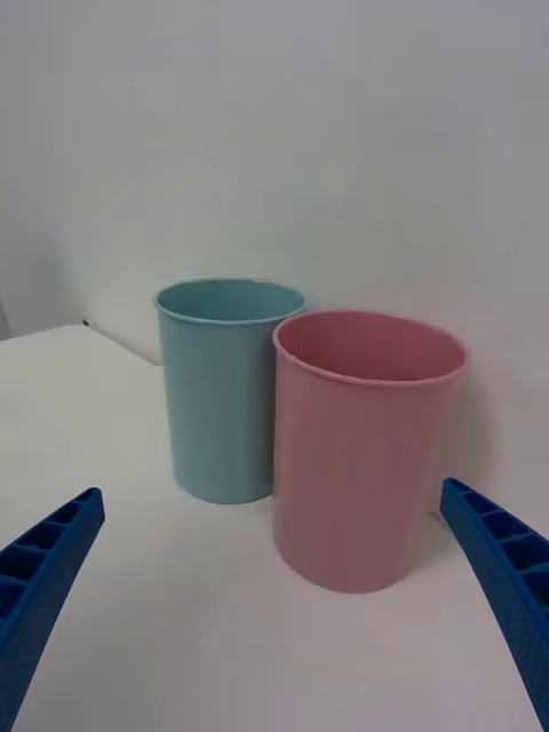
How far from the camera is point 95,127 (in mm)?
742

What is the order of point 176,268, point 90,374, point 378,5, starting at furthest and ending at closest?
point 90,374 > point 176,268 > point 378,5

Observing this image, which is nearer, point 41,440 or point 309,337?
point 309,337

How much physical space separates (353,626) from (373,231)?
365 mm

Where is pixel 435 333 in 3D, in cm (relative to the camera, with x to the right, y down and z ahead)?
(15.3, -3.3, 41.4)

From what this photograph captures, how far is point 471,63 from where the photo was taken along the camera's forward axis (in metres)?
0.35

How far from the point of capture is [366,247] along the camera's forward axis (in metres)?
0.46

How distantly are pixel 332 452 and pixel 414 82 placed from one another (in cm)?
32.2

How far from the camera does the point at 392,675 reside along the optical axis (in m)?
0.34

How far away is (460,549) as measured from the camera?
0.46m

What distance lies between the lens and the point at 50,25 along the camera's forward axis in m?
0.74

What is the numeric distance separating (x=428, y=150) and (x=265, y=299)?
0.757ft

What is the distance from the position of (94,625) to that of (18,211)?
1.05 meters

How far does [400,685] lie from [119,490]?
345mm

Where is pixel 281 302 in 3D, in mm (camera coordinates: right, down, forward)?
(14, -77, 520)

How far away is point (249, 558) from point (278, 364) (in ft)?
0.66

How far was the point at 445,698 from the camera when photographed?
329 mm

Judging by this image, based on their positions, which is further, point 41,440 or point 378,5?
point 41,440

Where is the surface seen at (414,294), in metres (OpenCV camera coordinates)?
(0.142, -0.074, 0.441)

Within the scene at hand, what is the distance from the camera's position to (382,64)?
1.299ft

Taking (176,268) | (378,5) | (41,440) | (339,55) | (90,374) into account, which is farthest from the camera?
(90,374)

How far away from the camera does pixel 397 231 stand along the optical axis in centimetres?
43.4
